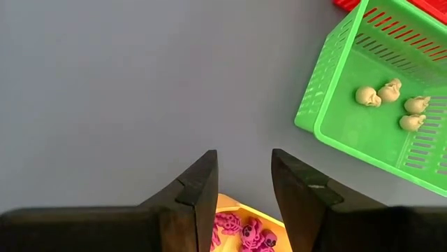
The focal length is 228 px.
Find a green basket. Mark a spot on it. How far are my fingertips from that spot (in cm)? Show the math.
Where the fingertips would meet: at (243, 165), depth ≈ 10.9 cm
Green basket: at (378, 91), depth ≈ 21.4 cm
Ahead = object depth - fingertip depth = 21.4 - 10.9 = 10.5 cm
Right of the fingertips ≈ 13.8 cm
Down from the fingertips ≈ -5.2 cm
Total distance = sqrt(ahead^2 + right^2 + down^2) = sqrt(10.5^2 + 13.8^2 + (-5.2)^2) = 18.1 cm
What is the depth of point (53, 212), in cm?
3.5
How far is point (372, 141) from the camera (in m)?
0.22
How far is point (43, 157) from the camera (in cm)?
16.6
